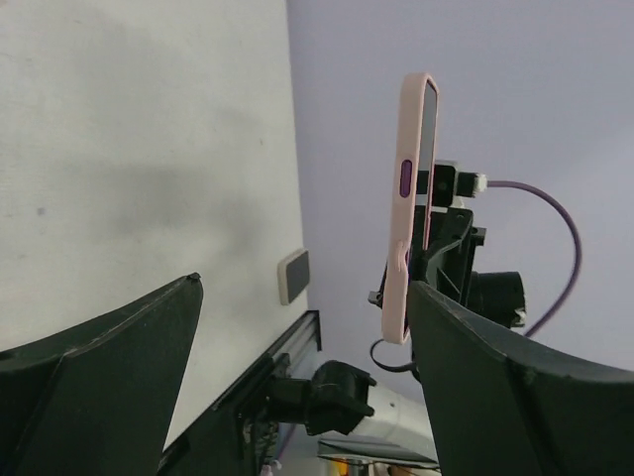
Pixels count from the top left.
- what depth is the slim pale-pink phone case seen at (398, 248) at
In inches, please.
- 8.1 in
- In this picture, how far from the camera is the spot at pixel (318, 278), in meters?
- 0.859 m
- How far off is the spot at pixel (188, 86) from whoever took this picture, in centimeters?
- 41.8 cm
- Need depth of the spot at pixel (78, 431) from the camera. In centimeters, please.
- 7.5 cm
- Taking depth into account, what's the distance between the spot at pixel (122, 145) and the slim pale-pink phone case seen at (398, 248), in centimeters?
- 24.7 cm
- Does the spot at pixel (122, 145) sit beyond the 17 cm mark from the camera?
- yes
